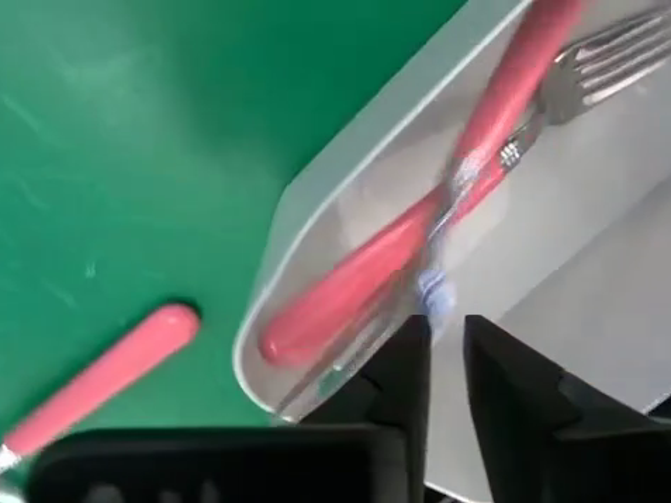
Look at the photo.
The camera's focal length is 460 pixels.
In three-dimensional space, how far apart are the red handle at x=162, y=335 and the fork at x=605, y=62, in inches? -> 8.1 inches
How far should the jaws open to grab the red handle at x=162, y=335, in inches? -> 0.6 inches
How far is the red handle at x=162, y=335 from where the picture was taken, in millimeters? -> 184 millimeters
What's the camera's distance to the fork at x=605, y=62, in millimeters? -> 174 millimeters
